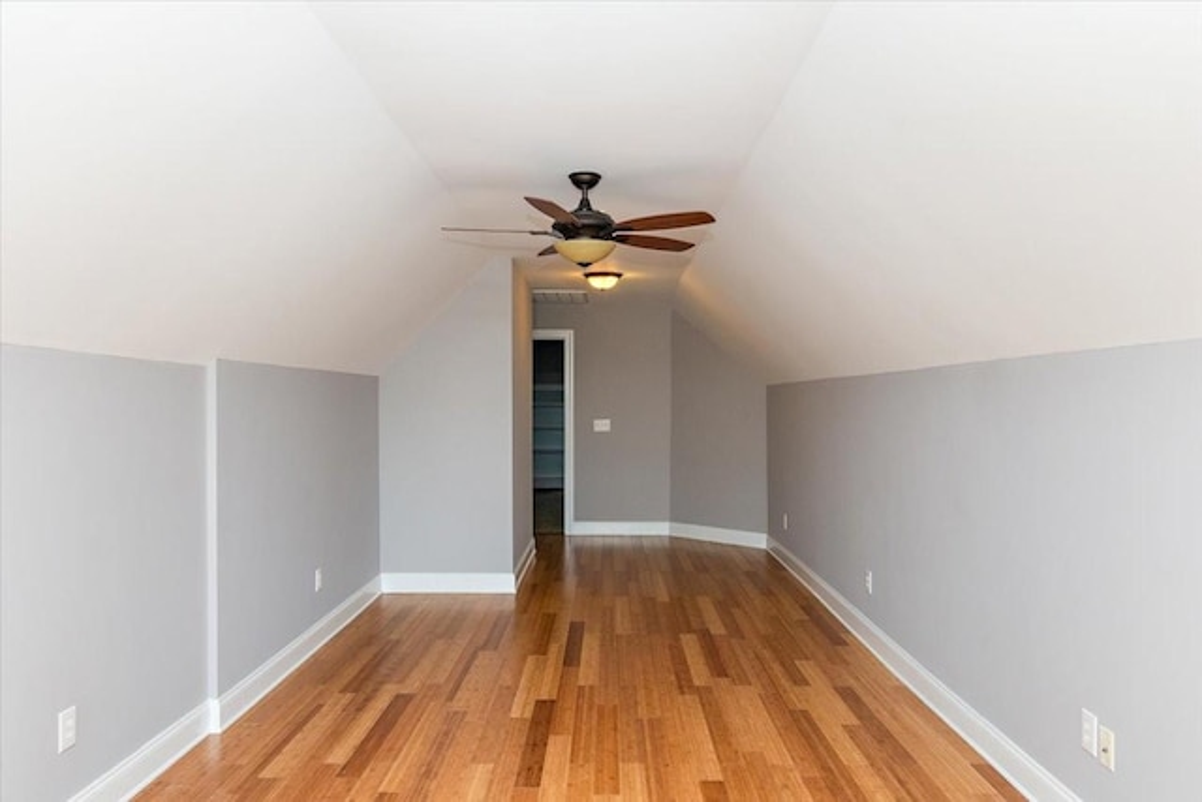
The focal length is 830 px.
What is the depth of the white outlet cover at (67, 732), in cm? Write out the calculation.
Edge pixels: (67, 707), (67, 750)
Actual size ≈ 12.9 cm
Apparent size = 750 − 707 = 43 px
Depth = focal length × actual size / apparent size = 830 × 12.9 / 43 = 249.0 cm
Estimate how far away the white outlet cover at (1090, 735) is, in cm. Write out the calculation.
Edge pixels: (1089, 710), (1089, 754)
Actual size ≈ 12.9 cm
Apparent size = 754 − 710 = 44 px
Depth = focal length × actual size / apparent size = 830 × 12.9 / 44 = 243.3 cm
